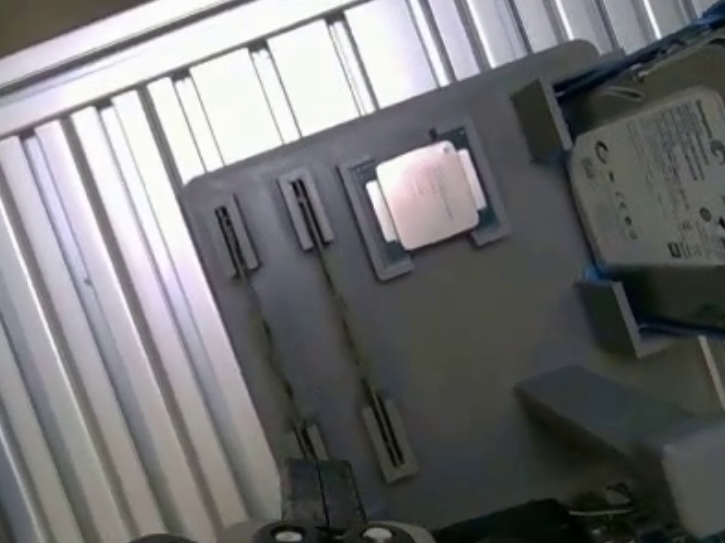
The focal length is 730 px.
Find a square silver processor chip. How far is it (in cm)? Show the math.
Pixel: (429, 199)
Edge pixels: (375, 213), (477, 179)
Span in the image = sqrt((477 - 375)^2 + (213 - 179)^2) = 108 px
Physical span: about 4.9 cm
Distance = focal length * physical span / span in the image = 730 * 4.9 / 108 = 33.1 cm
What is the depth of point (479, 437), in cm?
34.2
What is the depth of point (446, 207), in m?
0.328
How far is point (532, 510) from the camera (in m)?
0.310
